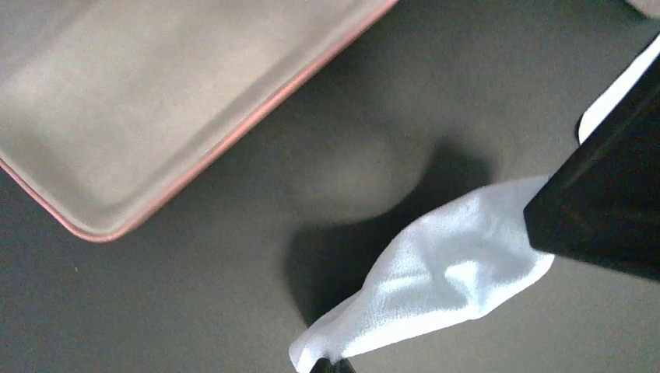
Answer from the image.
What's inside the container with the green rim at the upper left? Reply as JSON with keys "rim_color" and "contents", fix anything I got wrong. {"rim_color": "pink, not green", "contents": "nothing in the visible part"}
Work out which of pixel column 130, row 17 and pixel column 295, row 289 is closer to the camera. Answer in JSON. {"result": "pixel column 130, row 17"}
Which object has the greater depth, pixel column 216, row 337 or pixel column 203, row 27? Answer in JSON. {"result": "pixel column 216, row 337"}
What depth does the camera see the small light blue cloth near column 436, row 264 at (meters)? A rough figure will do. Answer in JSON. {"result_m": 0.13}
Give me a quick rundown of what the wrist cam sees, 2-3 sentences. A pale, bunched-up cloth is at the lower right, between black gripper parts at the right and bottom edges, casting a shadow on a dark grey surface. A shallow open container with rounded corners is partly in view at the upper left. Bits of other light-coloured items show at the right edge and top right corner.
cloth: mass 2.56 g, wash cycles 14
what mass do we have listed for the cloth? The cloth's listed mass is 2.56 g.
